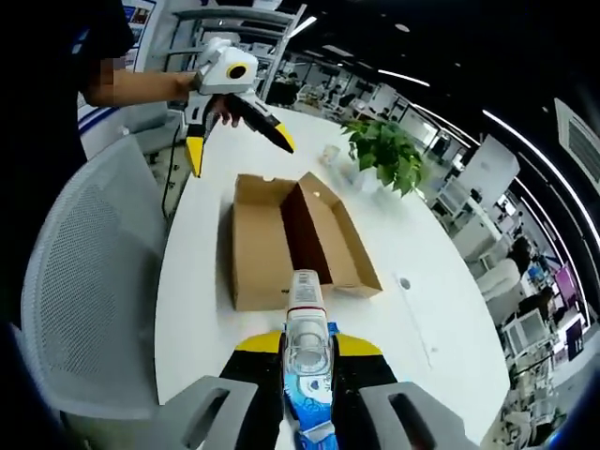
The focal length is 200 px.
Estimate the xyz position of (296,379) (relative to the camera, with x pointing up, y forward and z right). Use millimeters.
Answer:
(-206, 244, -18)

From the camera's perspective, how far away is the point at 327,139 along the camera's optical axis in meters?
1.133

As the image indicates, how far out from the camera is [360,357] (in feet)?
0.251

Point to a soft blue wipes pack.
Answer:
[309, 412]

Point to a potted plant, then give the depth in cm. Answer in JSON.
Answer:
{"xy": [384, 150], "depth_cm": 60.2}

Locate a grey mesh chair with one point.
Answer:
(89,281)

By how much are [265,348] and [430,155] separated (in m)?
6.206

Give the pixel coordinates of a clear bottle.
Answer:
(305,342)

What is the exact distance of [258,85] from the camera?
5.653ft

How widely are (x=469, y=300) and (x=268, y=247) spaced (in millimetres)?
812

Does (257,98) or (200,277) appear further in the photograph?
(200,277)

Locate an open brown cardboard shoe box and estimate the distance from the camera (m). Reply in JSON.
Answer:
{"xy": [281, 239], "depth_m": 0.454}

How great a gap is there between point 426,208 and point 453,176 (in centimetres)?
240.8

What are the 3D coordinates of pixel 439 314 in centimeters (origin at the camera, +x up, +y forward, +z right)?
(-22.6, 48.5, 40.1)

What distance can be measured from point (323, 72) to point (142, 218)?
646.7cm

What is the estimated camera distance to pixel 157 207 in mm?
326

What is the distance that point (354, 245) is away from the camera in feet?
1.623

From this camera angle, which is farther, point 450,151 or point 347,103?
point 347,103

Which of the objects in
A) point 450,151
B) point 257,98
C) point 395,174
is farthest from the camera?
point 450,151

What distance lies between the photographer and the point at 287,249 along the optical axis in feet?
1.449

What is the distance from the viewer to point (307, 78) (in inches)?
175.28

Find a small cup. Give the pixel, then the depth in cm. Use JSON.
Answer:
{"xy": [330, 152], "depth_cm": 80.8}

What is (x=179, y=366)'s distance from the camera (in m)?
0.212
